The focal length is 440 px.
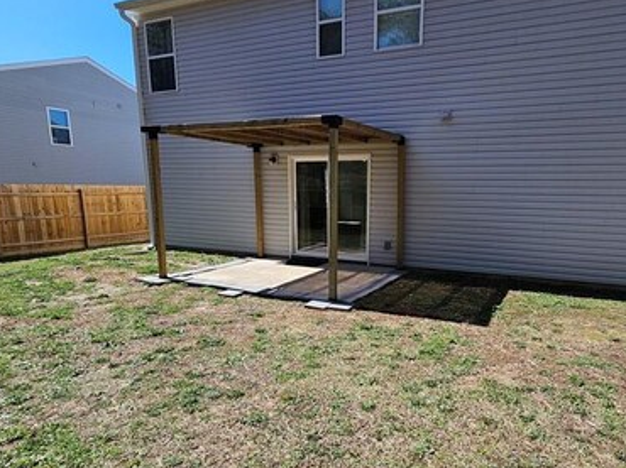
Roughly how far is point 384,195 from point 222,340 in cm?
504

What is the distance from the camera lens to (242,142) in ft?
32.6

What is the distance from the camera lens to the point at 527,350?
439 cm

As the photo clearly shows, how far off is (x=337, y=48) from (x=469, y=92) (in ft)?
9.37

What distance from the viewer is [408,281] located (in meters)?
7.74

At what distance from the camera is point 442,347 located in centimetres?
458

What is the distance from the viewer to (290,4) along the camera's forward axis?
9657mm

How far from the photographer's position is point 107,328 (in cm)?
555

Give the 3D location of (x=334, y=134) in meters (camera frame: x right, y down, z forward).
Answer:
(0.34, -1.30, 6.15)

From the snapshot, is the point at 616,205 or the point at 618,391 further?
the point at 616,205

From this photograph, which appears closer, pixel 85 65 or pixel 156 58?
pixel 156 58

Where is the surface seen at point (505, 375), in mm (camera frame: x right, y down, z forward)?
(1813, 1337, 3809)

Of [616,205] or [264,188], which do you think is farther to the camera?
[264,188]

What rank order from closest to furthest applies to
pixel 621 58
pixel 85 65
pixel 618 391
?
pixel 618 391 < pixel 621 58 < pixel 85 65

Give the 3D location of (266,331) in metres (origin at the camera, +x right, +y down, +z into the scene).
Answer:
(-0.53, 1.21, 5.29)

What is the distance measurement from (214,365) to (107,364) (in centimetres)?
104

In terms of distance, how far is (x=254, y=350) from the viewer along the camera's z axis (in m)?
4.68

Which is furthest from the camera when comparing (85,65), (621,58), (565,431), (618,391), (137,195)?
(85,65)

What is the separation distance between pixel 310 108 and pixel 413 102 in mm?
2214

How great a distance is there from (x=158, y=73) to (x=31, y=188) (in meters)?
4.19

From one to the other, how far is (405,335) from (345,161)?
5.13 meters

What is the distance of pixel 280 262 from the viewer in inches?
385

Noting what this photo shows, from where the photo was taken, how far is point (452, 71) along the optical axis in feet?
26.5
